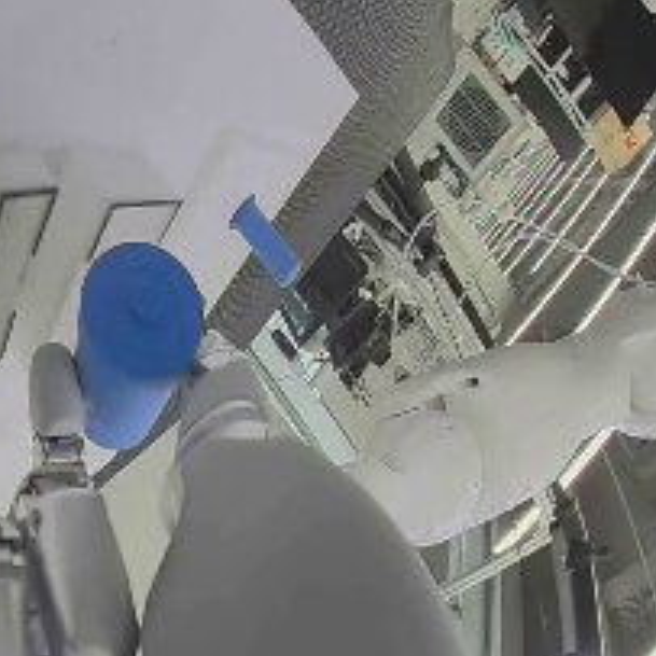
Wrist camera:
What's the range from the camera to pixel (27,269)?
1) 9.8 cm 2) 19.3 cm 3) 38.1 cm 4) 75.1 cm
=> 1
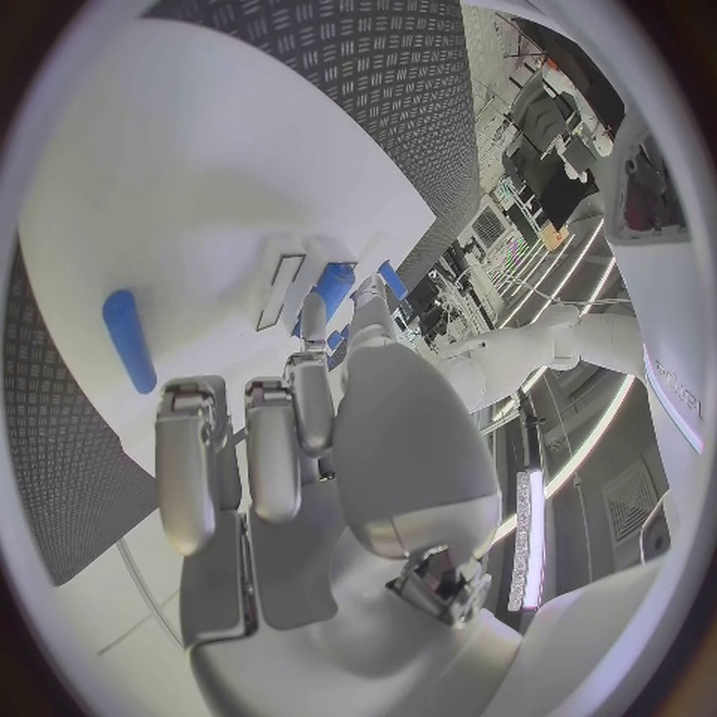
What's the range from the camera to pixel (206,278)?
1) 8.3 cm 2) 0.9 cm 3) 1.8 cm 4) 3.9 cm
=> 1
